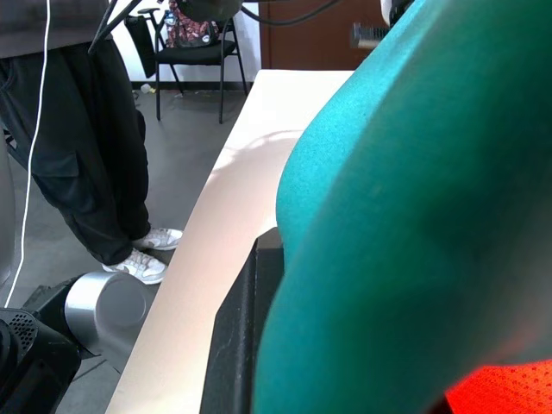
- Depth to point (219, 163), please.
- 45 centimeters.
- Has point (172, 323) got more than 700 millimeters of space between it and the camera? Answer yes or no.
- No
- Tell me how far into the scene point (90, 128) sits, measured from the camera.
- 83 centimeters, roughly.
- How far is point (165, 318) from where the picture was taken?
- Point (165, 318) sits about 29 centimeters away.
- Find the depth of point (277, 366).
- It's roughly 6 centimeters from the lens.
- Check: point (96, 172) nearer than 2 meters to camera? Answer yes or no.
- Yes
